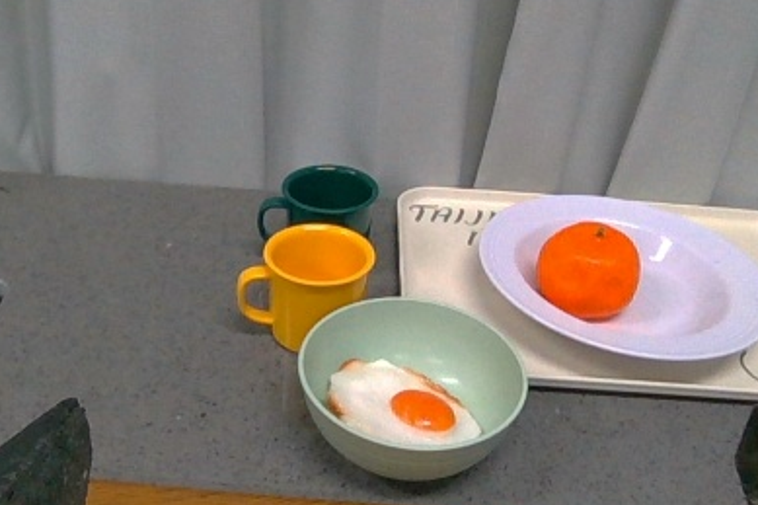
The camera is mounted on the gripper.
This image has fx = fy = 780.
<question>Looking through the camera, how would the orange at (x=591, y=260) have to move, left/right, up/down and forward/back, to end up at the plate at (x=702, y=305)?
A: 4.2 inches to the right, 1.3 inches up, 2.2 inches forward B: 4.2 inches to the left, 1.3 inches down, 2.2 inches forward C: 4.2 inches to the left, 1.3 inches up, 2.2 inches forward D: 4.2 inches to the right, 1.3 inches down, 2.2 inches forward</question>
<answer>D</answer>
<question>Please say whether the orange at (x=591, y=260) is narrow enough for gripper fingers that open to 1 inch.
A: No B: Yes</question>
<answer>A</answer>
